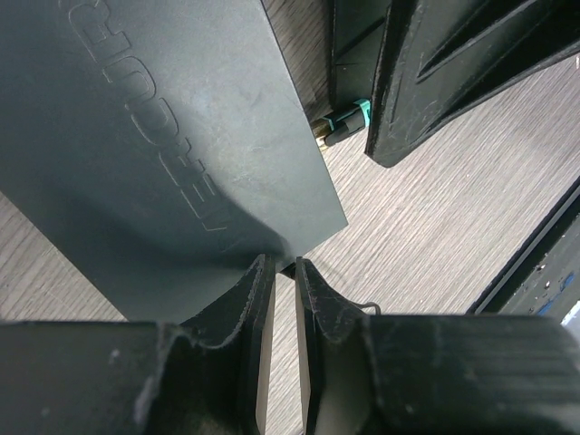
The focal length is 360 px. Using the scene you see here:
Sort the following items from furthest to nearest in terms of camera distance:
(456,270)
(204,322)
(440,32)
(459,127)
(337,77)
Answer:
1. (456,270)
2. (459,127)
3. (337,77)
4. (440,32)
5. (204,322)

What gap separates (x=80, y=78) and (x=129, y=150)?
2.4 centimetres

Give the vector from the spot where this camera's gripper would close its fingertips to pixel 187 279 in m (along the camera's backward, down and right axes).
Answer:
(0.011, 0.005, -0.037)

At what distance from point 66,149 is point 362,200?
141 millimetres

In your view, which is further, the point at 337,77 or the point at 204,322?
the point at 337,77

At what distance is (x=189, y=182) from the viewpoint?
0.125 m

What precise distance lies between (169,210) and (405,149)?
3.47 inches

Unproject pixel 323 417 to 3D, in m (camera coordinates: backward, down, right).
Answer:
(-0.066, 0.037, 0.006)

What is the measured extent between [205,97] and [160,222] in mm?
46

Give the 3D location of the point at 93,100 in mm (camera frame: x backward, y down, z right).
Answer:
(-105, -35, -58)

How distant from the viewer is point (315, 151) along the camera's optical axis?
143 mm

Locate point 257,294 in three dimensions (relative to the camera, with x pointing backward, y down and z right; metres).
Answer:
(-0.100, 0.021, -0.009)

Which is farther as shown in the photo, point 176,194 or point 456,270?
point 456,270

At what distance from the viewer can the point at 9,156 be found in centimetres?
10.1

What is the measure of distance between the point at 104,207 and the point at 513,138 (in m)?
0.248

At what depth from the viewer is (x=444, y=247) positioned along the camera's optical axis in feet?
0.805

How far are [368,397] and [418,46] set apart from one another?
0.322 ft

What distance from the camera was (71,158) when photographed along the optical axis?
10.7 centimetres

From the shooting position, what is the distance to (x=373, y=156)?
5.07 inches

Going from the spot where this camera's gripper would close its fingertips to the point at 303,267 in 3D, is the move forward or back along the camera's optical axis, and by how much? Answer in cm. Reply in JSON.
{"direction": "back", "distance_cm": 2.4}

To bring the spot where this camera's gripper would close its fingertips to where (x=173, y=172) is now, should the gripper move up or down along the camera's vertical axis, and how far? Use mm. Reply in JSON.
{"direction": "up", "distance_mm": 34}

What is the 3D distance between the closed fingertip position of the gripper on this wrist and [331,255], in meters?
0.059

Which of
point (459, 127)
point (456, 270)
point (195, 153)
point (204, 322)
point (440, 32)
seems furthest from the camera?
point (456, 270)

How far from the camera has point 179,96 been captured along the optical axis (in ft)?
0.376

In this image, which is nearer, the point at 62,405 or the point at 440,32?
the point at 62,405

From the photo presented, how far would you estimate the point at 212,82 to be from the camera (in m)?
0.117

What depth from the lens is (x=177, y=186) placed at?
12.4 cm
